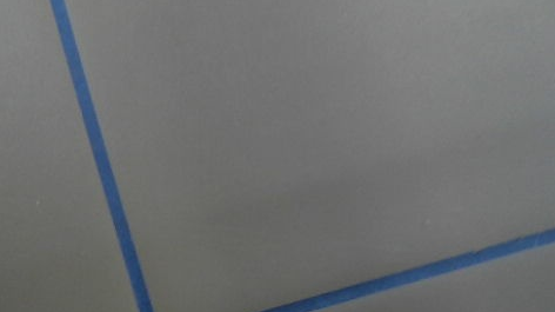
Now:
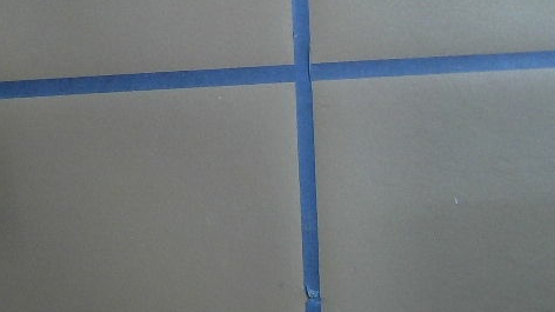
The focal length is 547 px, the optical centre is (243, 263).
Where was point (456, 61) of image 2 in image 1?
[280, 310]
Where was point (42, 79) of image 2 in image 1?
out of view
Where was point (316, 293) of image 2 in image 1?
out of view
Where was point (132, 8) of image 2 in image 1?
out of view
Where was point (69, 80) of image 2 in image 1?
out of view
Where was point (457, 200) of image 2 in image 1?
out of view
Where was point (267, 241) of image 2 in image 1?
out of view
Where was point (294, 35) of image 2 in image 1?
out of view
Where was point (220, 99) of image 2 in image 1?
out of view
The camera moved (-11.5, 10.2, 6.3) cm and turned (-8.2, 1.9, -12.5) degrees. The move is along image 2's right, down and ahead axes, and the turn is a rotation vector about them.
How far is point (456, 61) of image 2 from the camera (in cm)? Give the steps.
Match in image 1: (280, 310)
Lens distortion: small
Corrected for the turn = (280, 310) rotated by (8.2, -1.9, 12.5) degrees = (259, 237)
Parallax in x = 259 - 456 = -197 px
Pixels from centre = 259 - 243 = 16 px
Depth = (focal length * move right - pixels from centre * move ahead) / parallax = (547 * (-11.5) - 16 * 6.3) / (-197) = (-6290.5 - 100.8) / (-197) = -6391.3 / (-197) = 32.4 cm
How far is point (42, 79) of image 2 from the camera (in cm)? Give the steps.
Match in image 1: out of view, so can't triangulate
Depth ~ 32.2 cm
